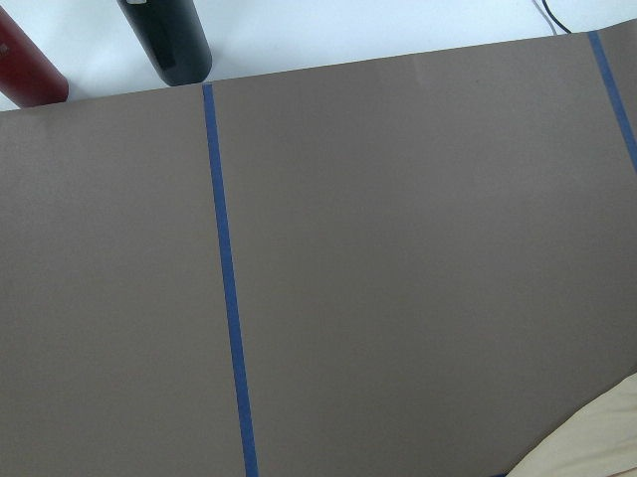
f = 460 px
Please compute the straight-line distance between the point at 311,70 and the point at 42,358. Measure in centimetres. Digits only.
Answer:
36.6
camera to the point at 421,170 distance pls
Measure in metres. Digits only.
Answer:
0.444
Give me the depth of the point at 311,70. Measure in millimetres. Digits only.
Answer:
469
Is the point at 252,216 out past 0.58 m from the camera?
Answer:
No
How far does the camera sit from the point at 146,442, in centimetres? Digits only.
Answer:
38.4
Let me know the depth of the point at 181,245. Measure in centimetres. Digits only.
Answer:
42.4
